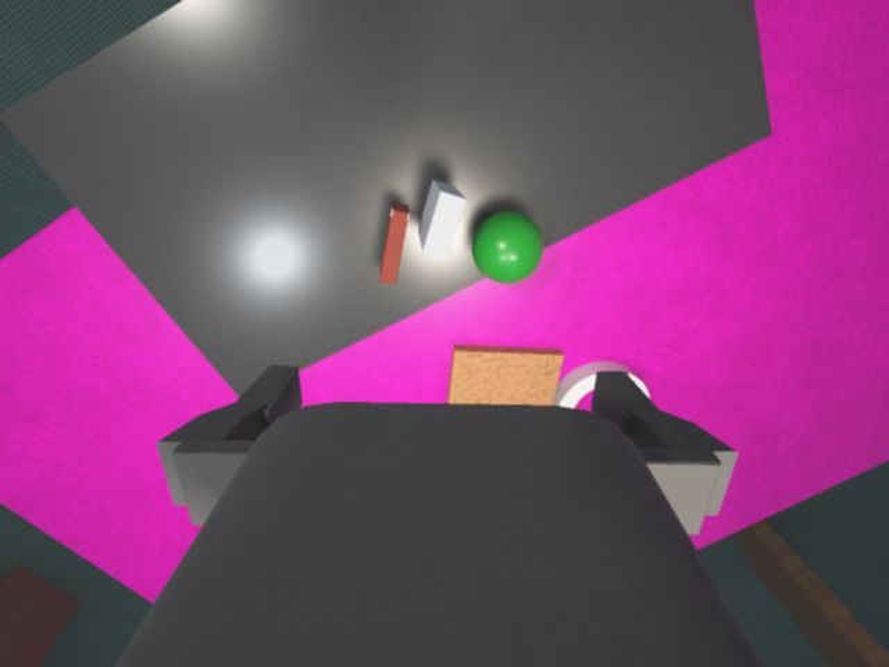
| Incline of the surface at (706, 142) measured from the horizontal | 0 degrees |
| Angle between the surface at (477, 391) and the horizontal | 0 degrees |
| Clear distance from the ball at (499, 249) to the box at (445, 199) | 3 cm |
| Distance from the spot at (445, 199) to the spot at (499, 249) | 7 cm |
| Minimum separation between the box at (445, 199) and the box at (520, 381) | 12 cm |
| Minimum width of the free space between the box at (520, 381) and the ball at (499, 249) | 9 cm |
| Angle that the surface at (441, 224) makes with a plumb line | 89 degrees |
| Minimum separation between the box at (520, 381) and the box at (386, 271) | 10 cm |
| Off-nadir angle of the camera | 26 degrees |
